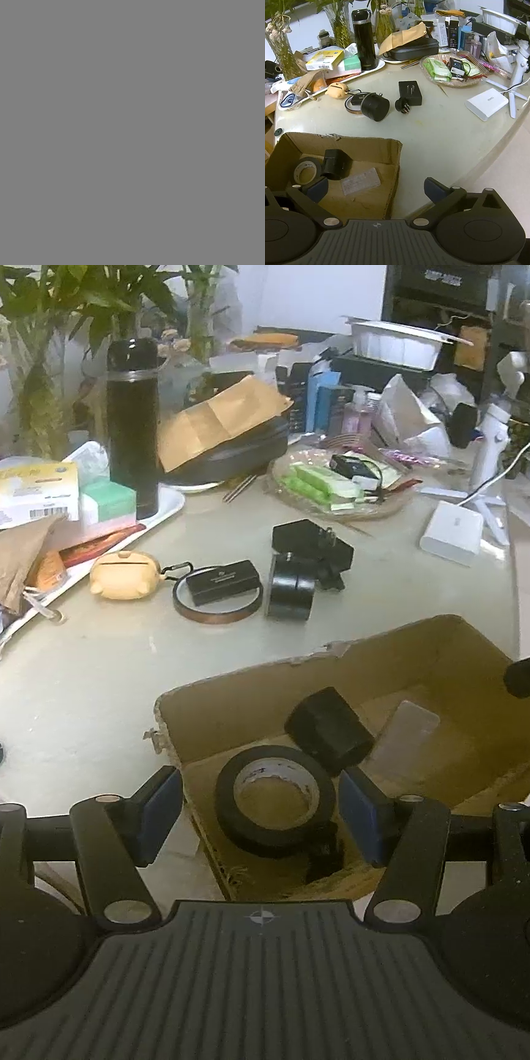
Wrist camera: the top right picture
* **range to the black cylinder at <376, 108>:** 328 millimeters.
